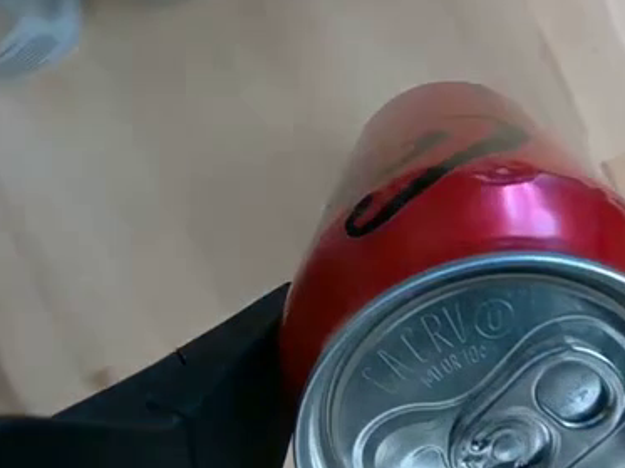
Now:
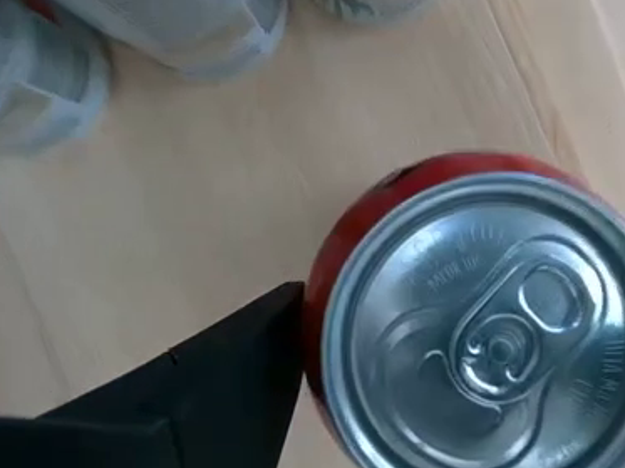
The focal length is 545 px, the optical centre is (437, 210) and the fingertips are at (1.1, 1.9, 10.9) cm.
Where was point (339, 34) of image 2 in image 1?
out of view
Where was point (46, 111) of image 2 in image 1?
[18, 30]
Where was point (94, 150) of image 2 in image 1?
[74, 72]
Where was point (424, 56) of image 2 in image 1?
out of view
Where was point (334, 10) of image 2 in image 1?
out of view
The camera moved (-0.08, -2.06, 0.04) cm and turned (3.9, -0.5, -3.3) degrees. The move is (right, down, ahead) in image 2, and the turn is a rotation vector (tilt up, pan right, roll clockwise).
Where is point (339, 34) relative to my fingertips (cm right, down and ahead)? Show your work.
In image 1: out of view, so can't triangulate
Estimated depth ≈ 20.1 cm
Right of the camera = (x − centre x) × depth / focal length = (339 − 437) × 20.1 / 545 = -3.6 cm
Down from the camera = (y − centre y) × depth / focal length = (34 − 210) × 20.1 / 545 = -6.5 cm
Offset = (right, down, depth) − fingertips = (-3.6, -6.5, 20.1) − (1.1, 1.9, 10.9) = (-4.7, -8.4, 9.2) cm
Would the fingertips close on that exact spot? no
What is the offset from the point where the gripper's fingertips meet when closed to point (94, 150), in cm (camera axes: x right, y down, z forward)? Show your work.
In image 1: (74, 72)
Lens distortion: small
Corrected for the turn = (74, 72) rotated by (-3.9, 0.5, 3.3) degrees = (94, 92)
Disparity in y = 92 − 150 = -58 px
Pixels from centre = 92 − 210 = -118 px
Depth = (focal length × move down − pixels from centre × move ahead) / disparity = (545 × (-2.06) − (-118) × 0.04) / (-58) = (-1122.7 − (-4.72)) / (-58) = -1117.98 / (-58) = 19.3 cm
Right of the camera ≈ -12.3 cm
Down from the camera ≈ -2.2 cm
Offset = (right, down, depth) − fingertips = (-12.3, -2.2, 19.3) − (1.1, 1.9, 10.9) = (-13.4, -4.1, 8.4) cm
Would the fingertips close on that exact spot? no
